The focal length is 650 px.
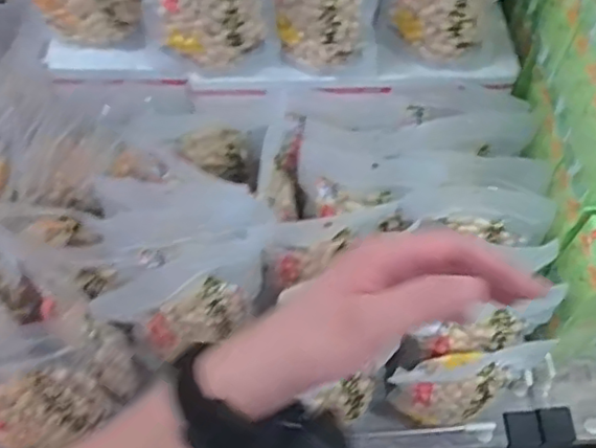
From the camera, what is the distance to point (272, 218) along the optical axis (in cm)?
69.2

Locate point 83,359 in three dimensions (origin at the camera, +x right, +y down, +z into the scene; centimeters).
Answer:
(-21.4, 13.7, 67.1)

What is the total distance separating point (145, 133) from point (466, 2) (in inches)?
15.91

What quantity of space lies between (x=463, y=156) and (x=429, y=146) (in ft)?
0.157

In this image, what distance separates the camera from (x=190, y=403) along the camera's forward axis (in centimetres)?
34.9

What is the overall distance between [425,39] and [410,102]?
7.6 cm

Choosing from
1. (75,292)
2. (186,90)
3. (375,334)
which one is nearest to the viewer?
(375,334)

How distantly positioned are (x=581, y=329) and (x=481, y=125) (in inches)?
10.77

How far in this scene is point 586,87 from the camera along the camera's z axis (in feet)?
2.123

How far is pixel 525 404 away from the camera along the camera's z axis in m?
0.782

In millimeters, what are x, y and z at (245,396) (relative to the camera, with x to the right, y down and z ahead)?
(-27, 90, 339)

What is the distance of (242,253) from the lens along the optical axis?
697 mm

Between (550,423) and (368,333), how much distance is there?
584 mm

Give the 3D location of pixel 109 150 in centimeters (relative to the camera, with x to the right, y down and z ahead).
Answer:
(-21.9, -8.6, 78.6)

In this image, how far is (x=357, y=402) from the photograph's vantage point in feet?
2.243

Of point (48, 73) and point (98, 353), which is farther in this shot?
point (48, 73)

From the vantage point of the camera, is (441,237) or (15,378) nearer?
(441,237)

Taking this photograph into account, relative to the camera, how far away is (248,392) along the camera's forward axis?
13.31 inches

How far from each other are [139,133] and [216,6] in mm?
191

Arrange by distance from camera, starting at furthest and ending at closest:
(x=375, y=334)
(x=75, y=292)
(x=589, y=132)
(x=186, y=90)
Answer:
(x=186, y=90) → (x=75, y=292) → (x=589, y=132) → (x=375, y=334)

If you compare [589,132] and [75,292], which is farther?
[75,292]

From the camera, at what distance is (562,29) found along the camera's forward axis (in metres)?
0.707

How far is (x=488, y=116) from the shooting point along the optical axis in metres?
0.774
